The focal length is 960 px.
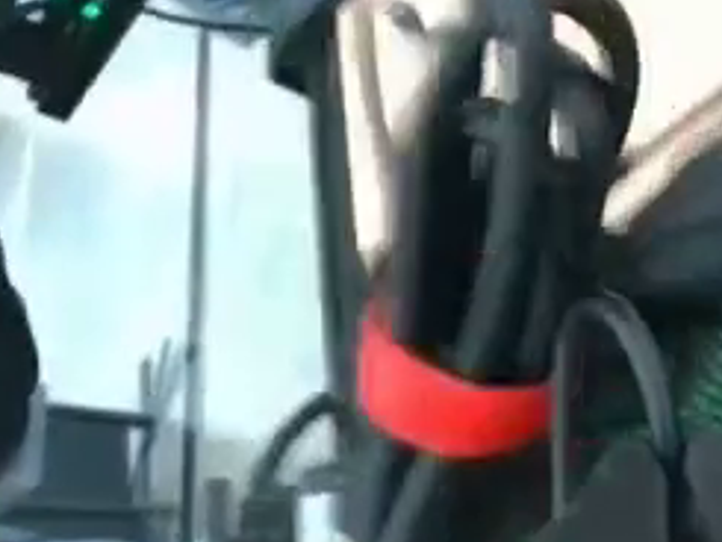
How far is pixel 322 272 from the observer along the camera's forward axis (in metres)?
0.31

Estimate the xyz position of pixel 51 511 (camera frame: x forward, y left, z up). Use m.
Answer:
(2.282, 0.663, -0.535)

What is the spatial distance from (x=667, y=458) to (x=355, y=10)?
0.917 ft

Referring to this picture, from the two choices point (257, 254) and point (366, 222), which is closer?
point (366, 222)

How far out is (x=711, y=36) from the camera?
197 millimetres

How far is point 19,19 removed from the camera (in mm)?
595

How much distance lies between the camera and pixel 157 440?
2.51 meters

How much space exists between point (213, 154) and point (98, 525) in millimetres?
997

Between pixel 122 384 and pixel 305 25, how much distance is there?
2529 mm

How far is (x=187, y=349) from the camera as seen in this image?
8.211 ft

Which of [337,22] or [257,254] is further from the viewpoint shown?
[257,254]

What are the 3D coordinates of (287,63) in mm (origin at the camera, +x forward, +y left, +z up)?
(379, 25, 78)

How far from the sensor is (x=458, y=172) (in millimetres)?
131

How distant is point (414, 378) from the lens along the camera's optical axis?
13.5 cm

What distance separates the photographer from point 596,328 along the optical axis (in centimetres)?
12.4

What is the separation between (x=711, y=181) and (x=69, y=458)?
95.53 inches

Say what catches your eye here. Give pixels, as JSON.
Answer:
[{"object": "red band", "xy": [449, 405]}]

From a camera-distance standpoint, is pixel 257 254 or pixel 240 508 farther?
pixel 257 254
